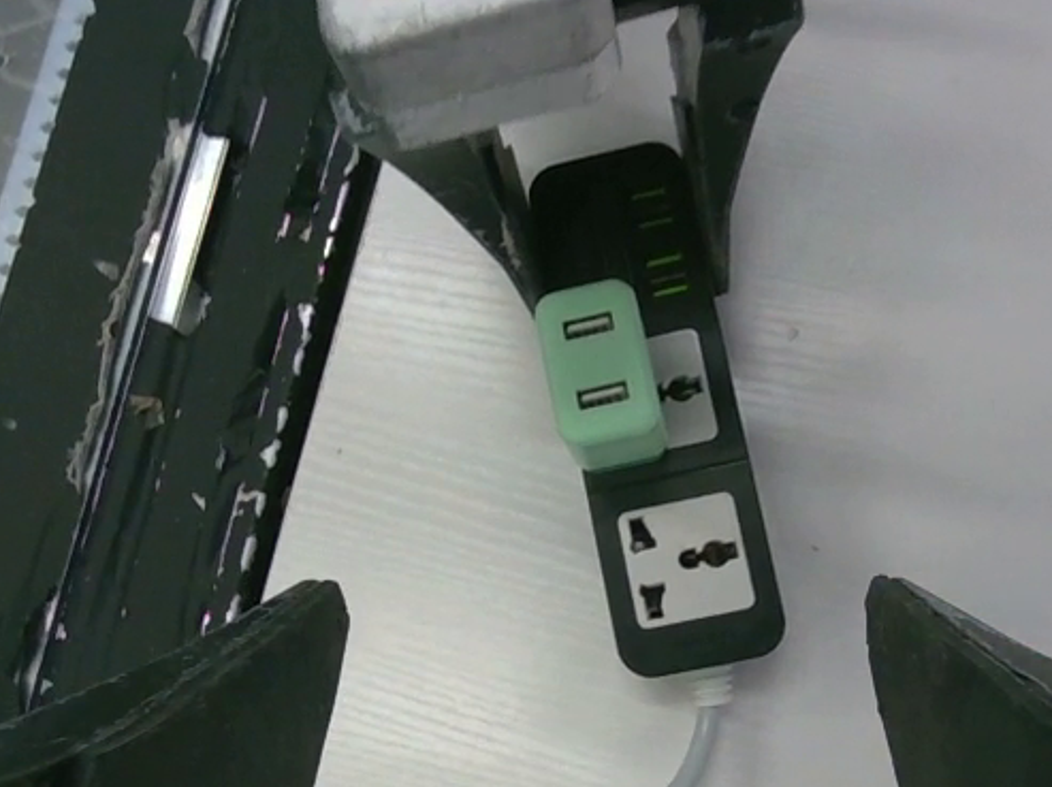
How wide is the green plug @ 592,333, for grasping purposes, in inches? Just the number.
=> 1.0
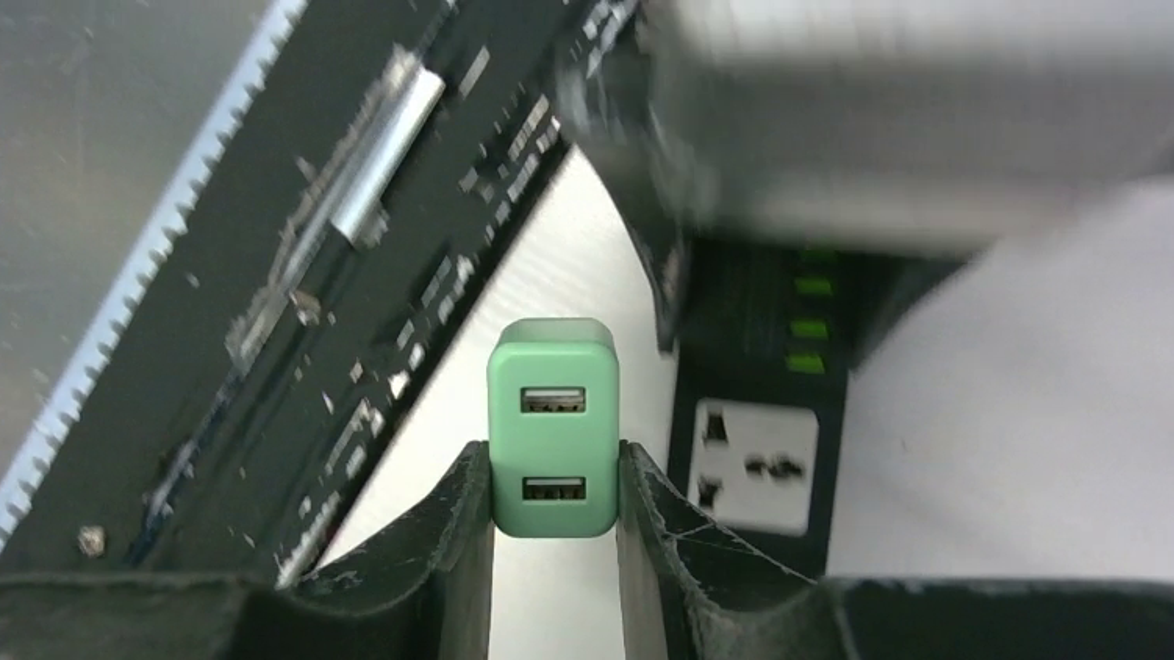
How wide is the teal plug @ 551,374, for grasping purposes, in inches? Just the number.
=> 1.0
